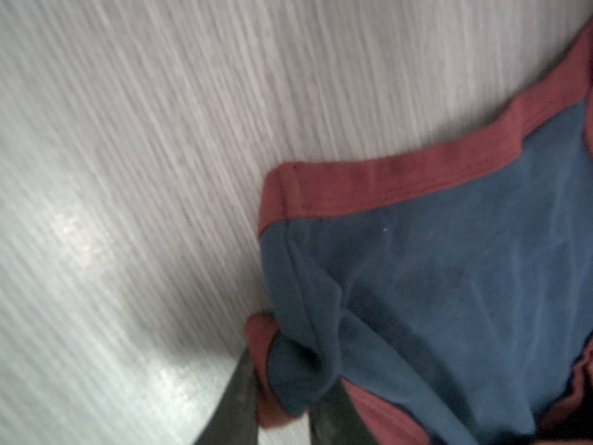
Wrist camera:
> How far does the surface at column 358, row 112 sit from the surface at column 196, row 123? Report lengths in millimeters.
56 millimeters
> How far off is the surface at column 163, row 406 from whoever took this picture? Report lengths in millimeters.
88 millimeters
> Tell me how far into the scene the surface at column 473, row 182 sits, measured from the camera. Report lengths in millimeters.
109 millimeters
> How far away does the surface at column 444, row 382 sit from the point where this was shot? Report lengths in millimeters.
129 millimeters
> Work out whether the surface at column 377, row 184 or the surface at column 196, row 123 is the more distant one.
the surface at column 377, row 184
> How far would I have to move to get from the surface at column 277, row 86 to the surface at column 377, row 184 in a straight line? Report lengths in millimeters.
49 millimeters
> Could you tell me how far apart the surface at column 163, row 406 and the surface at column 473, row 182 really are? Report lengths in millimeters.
146 millimeters
